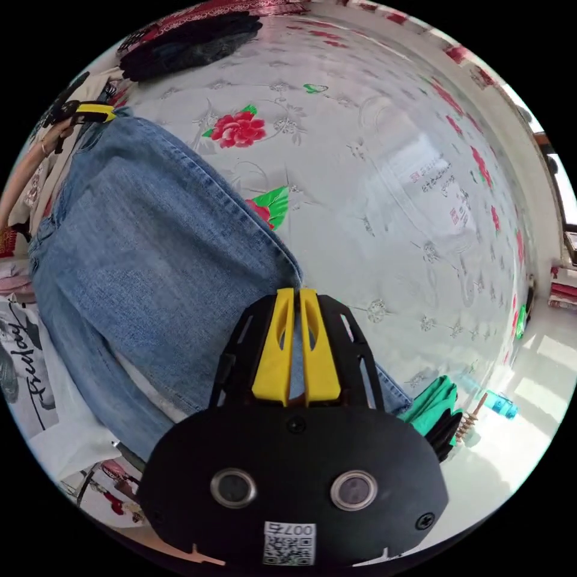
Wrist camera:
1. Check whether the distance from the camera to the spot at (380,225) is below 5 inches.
no
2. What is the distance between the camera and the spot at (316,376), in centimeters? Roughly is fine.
6 centimeters from the camera.
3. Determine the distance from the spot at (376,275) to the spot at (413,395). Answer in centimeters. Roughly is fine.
Estimated: 30 centimeters.
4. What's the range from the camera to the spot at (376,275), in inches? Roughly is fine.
The depth is 10 inches.
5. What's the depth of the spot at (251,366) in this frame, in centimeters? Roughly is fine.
Estimated at 7 centimeters.
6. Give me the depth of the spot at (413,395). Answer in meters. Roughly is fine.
I'd estimate 0.29 meters.
